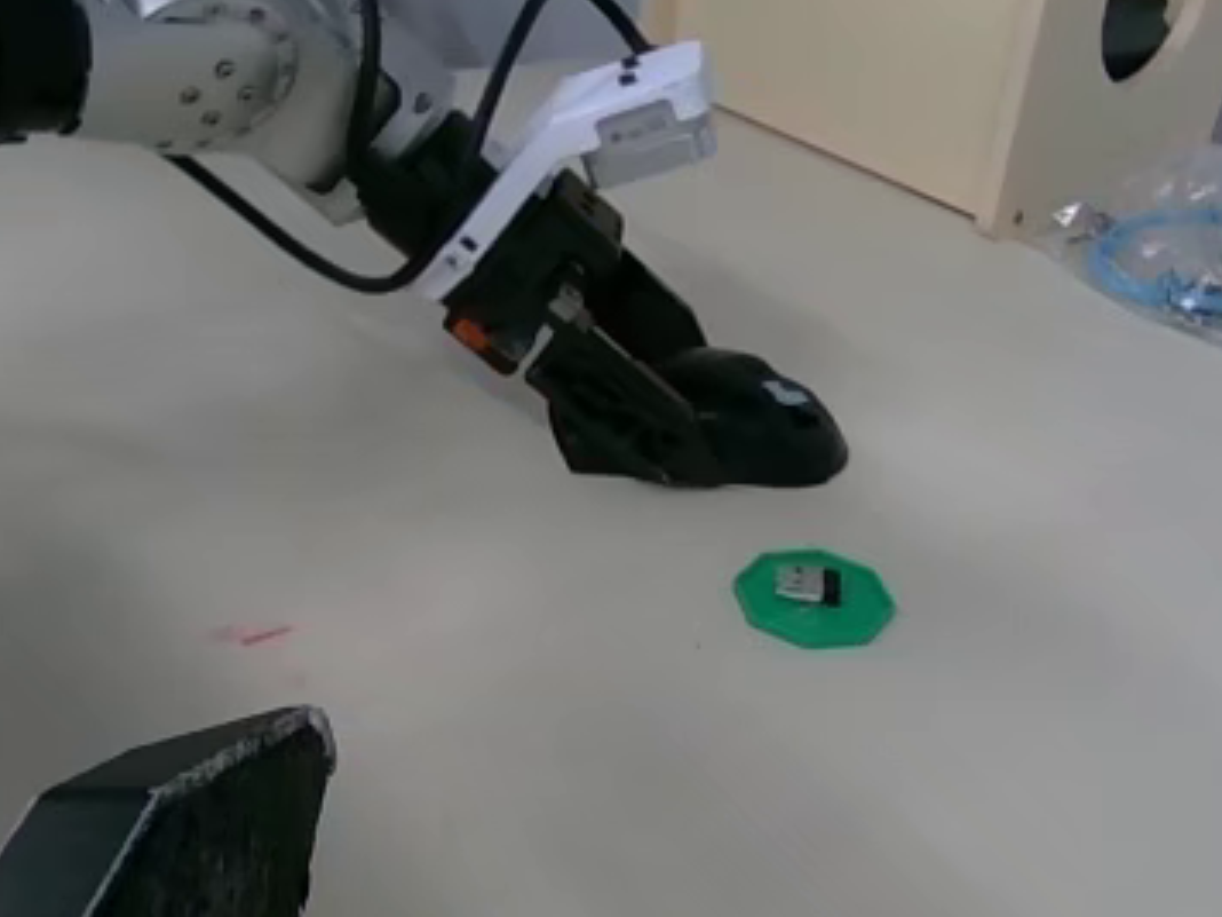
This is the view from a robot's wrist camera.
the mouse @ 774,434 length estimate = 2.2 inches
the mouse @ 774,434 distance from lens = 17.8 inches
